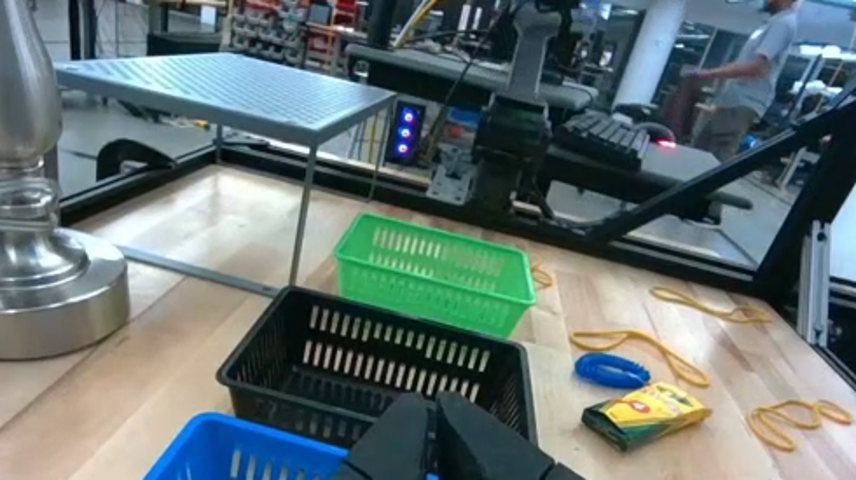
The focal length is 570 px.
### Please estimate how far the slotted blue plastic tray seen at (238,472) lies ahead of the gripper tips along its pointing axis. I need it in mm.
104 millimetres.

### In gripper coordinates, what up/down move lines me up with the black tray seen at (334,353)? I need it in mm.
92 millimetres down.

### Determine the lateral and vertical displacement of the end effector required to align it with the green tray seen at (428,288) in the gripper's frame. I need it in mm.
24 millimetres to the right / 68 millimetres down.

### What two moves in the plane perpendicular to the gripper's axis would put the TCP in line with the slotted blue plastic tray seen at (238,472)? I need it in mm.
70 millimetres to the left / 88 millimetres down.

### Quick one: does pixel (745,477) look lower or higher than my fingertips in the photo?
Lower.

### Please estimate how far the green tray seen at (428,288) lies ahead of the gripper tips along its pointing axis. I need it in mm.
297 millimetres.

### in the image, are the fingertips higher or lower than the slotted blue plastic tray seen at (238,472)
Higher.

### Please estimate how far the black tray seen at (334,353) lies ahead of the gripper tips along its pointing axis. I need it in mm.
237 millimetres.

